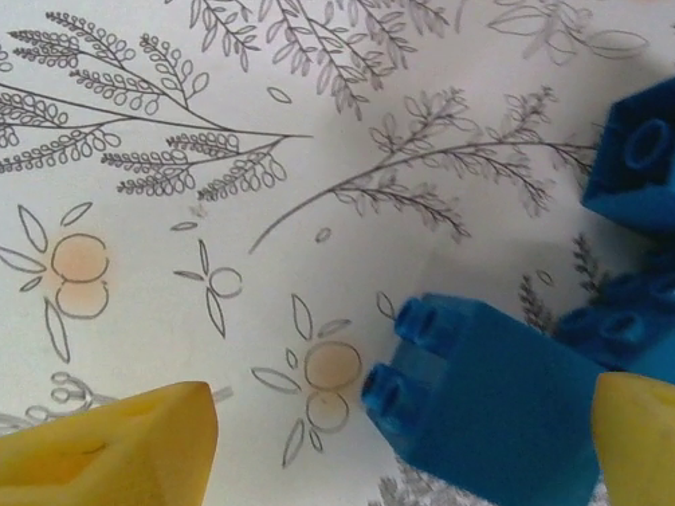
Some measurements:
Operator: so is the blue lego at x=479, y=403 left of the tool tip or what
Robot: no
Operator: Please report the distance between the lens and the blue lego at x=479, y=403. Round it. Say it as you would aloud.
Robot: nine centimetres
